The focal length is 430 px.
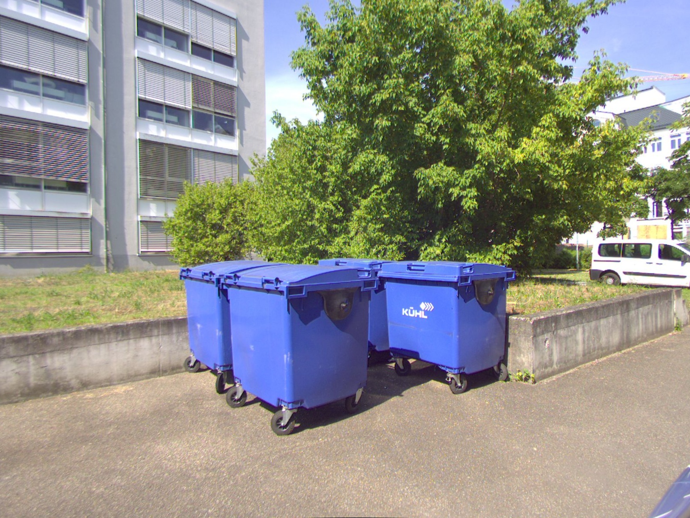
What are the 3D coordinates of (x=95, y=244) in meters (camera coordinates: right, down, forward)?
(-9.08, -0.52, 15.89)

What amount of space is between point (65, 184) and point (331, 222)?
1110 cm

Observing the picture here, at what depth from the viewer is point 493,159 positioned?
8.71 meters

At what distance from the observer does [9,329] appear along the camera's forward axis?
4874 millimetres

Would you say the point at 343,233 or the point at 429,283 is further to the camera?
the point at 343,233

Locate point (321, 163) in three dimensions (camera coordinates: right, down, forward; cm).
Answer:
(-49, -202, 940)

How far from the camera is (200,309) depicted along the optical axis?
497 centimetres

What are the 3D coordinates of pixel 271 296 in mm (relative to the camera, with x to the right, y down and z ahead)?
(-603, 296, 3574)

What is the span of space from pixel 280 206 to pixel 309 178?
0.95 metres

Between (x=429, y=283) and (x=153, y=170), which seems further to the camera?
(x=153, y=170)

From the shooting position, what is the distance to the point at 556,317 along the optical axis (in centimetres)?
501

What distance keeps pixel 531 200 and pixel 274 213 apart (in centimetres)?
616

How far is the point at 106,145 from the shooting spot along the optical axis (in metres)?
16.2

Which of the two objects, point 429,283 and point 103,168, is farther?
point 103,168

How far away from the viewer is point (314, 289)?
351 centimetres

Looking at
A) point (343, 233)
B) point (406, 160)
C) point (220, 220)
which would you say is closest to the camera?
point (406, 160)

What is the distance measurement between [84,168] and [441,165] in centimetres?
1326

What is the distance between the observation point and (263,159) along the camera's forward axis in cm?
1077

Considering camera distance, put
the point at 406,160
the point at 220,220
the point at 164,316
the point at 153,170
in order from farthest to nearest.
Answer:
the point at 153,170 → the point at 220,220 → the point at 406,160 → the point at 164,316

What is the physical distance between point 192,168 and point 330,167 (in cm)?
1124

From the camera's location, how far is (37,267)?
14712 mm

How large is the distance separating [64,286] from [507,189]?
416 inches

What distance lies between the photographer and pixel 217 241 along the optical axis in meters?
13.9
